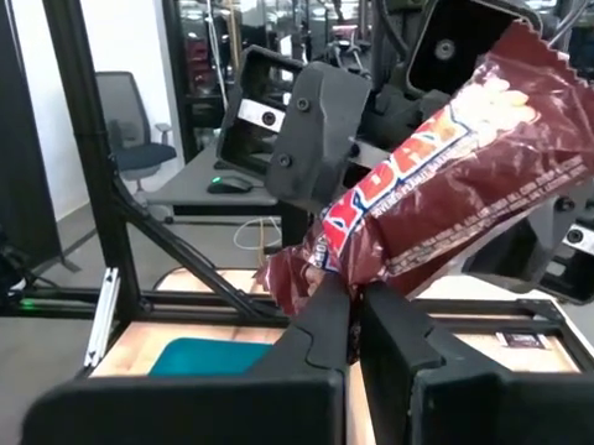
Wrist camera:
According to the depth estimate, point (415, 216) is 10 cm from the camera.
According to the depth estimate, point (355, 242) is 10 cm from the camera.
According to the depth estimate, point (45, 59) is 269 cm from the camera.
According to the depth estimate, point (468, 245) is 10 cm from the camera.
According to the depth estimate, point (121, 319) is 71 cm from the camera.
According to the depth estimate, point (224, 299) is 70 cm from the camera.
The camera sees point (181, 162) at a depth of 360 cm.
